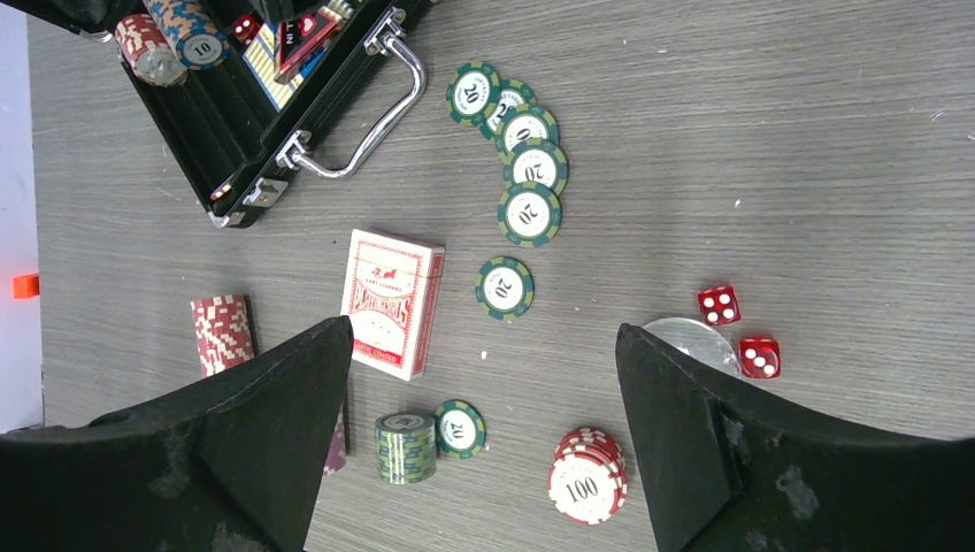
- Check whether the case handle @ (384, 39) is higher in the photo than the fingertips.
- Yes.
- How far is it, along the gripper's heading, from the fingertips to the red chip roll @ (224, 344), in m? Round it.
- 0.13 m in the pointing direction.
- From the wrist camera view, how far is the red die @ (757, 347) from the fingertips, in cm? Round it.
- Something like 16 cm.
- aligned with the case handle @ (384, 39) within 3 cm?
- No
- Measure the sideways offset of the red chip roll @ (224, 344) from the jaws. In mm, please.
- Something like 209 mm left.
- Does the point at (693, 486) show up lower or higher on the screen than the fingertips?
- The point at (693, 486) is lower in the camera image.
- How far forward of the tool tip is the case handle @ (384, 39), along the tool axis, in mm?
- Close to 226 mm.
